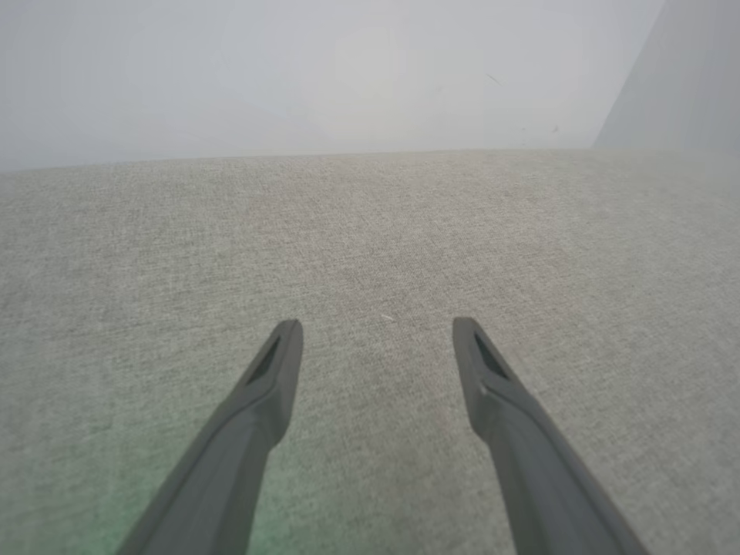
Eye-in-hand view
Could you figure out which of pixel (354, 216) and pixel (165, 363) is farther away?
pixel (354, 216)
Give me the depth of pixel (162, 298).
approximately 14cm
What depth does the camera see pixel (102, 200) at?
approximately 19cm
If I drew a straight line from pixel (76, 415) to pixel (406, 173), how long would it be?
approximately 21cm
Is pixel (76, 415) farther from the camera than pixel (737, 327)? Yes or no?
no
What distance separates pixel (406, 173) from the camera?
approximately 25cm
